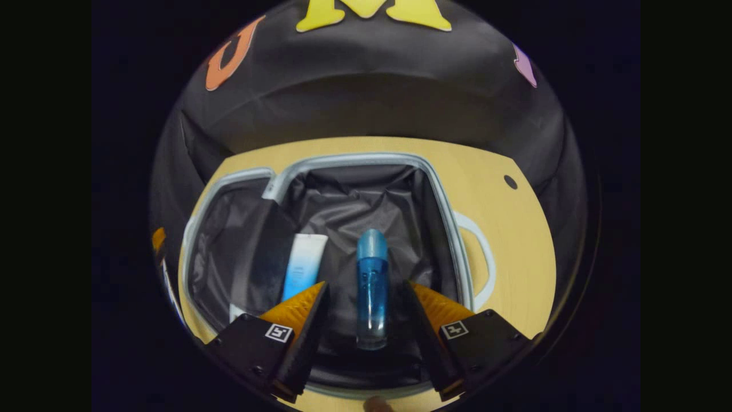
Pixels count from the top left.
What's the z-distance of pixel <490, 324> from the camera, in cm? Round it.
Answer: Looks like 6 centimetres.
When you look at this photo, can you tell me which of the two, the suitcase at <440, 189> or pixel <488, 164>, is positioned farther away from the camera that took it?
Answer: That would be pixel <488, 164>.
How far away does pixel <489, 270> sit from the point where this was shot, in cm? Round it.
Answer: Looks like 25 centimetres.
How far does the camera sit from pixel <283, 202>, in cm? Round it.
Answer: It's 24 centimetres away.
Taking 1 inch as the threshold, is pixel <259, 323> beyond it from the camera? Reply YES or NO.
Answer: YES.
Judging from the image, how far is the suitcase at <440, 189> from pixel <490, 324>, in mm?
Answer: I'd say 187 millimetres.
